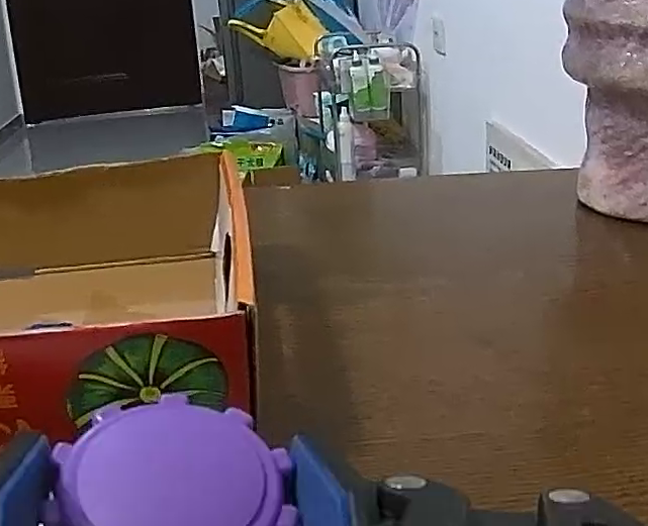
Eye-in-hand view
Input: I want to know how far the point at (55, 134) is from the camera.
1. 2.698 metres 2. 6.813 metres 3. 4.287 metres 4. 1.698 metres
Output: 3.
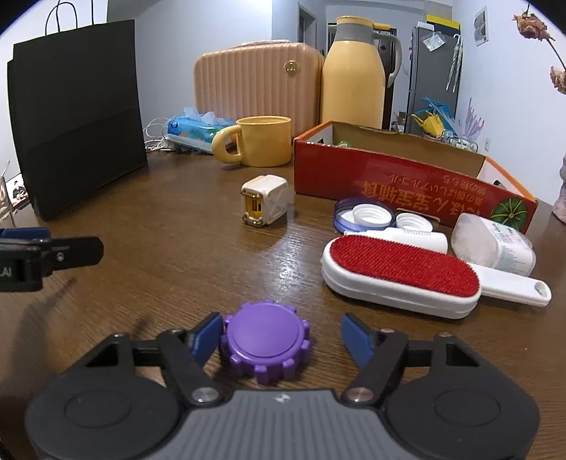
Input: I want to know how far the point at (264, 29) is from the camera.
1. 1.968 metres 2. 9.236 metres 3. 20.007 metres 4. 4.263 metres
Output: 1.
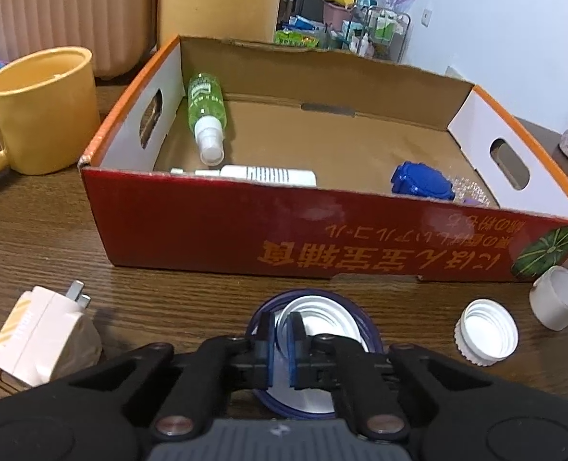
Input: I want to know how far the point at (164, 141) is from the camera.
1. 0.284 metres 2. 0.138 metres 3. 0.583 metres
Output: 1.
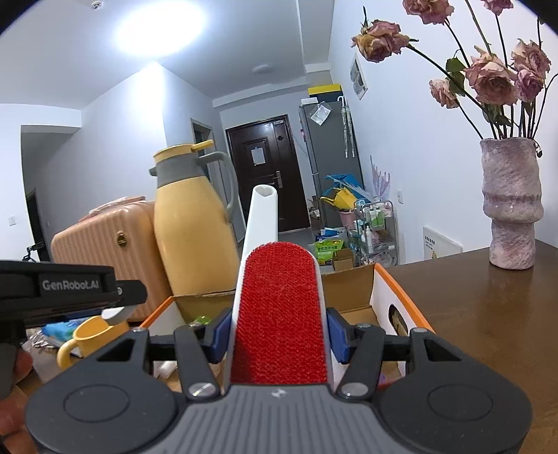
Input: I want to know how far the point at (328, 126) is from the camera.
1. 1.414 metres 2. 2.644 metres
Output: 2.
